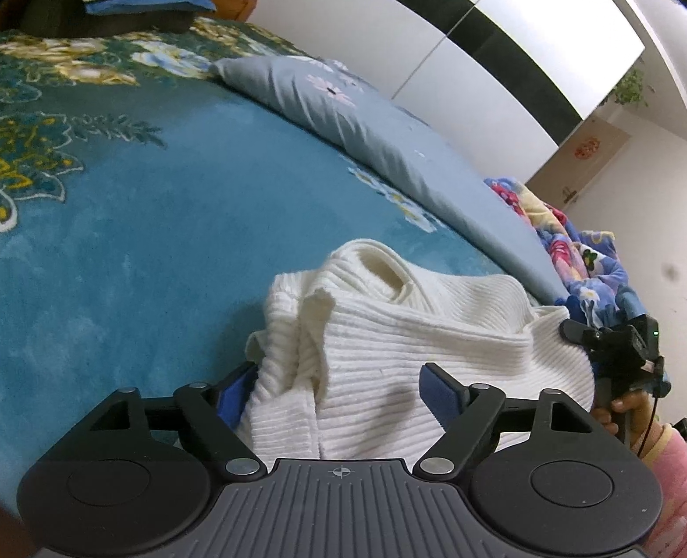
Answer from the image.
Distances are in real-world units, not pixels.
point <155, 162> ↔ point <61, 349> distance: 175 mm
point <346, 121> depth: 483 mm
point-to-point distance point <112, 68>–point <345, 473>: 516 mm
